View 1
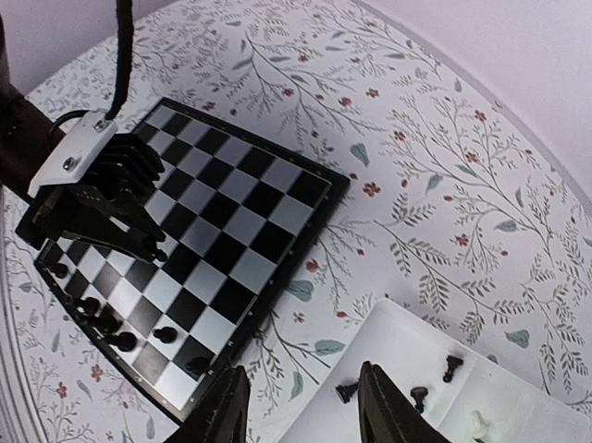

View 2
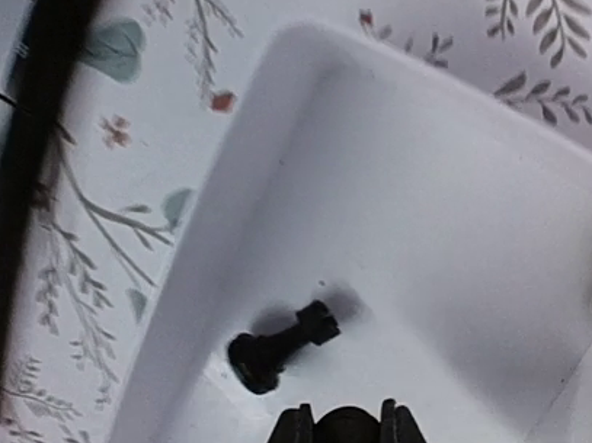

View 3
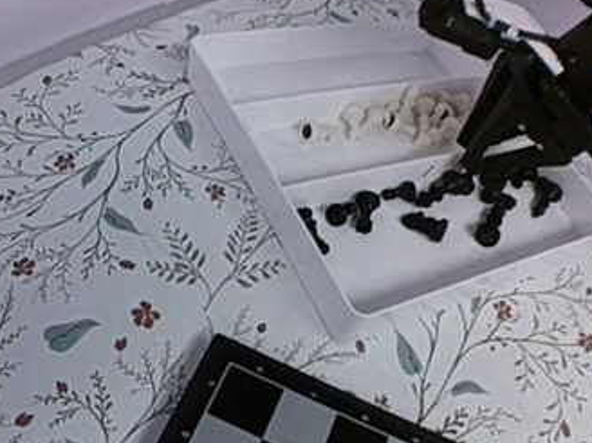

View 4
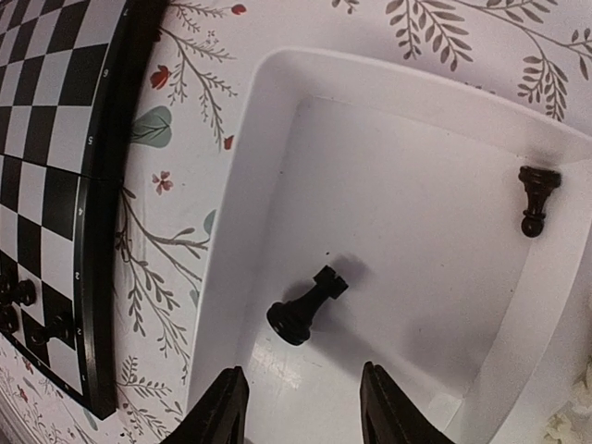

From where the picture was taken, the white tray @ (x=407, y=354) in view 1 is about 247mm away.
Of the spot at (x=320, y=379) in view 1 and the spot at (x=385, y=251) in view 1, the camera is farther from the spot at (x=385, y=251) in view 1.
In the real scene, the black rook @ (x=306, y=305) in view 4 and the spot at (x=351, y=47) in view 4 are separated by 96mm, point to point.
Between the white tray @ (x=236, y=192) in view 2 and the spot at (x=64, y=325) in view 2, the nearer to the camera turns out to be the white tray @ (x=236, y=192) in view 2.
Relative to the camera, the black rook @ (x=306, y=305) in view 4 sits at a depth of 105mm.
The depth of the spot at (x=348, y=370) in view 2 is 131mm.
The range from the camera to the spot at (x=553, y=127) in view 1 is 313mm.
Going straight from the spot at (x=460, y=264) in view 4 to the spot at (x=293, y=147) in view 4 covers 73mm.
